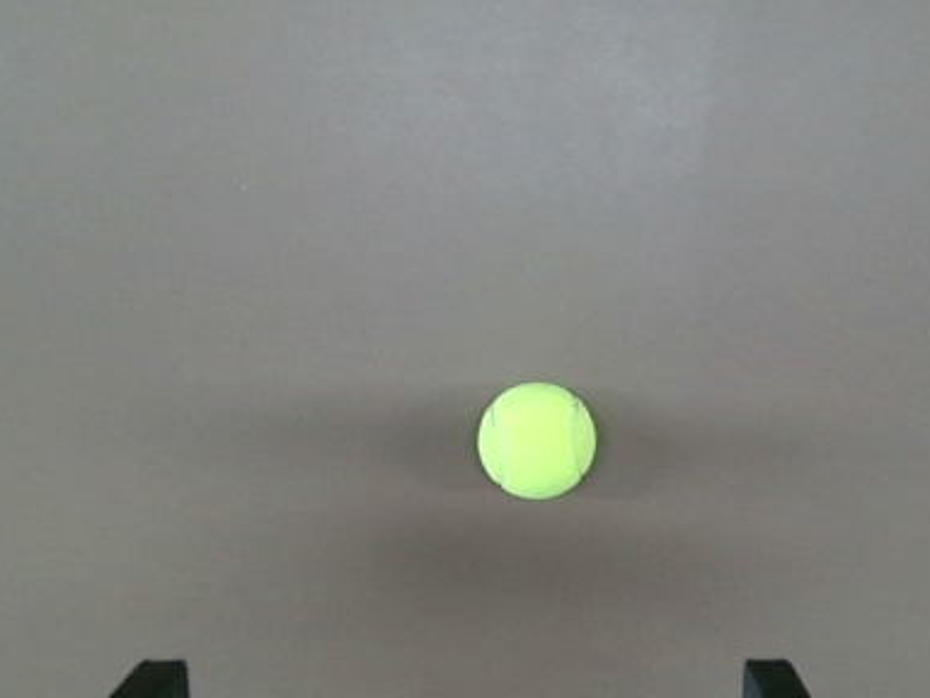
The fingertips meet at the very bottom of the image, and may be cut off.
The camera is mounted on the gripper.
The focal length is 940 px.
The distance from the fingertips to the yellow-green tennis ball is 13.6 inches.
